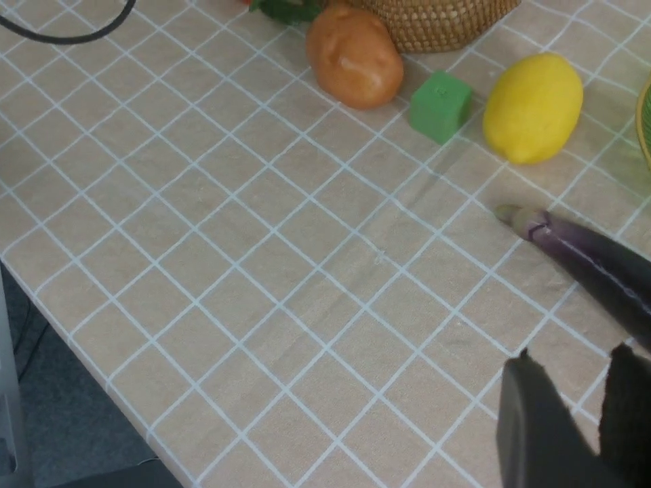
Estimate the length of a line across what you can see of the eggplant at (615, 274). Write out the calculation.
Real span: about 3.9 cm
Edges: (594, 299), (635, 253)
Apparent span = sqrt((635 - 594)^2 + (299 - 253)^2) = 62 px
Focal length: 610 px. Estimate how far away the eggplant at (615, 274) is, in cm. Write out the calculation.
Depth = focal length * real span / apparent span = 610 * 3.9 / 62 = 38.4 cm
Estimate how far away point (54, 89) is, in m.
0.56
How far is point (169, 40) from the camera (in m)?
0.57
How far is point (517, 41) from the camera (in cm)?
53.8
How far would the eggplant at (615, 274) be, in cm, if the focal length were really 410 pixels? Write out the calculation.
Depth = focal length * real span / apparent span = 410 * 3.9 / 62 = 25.8 cm
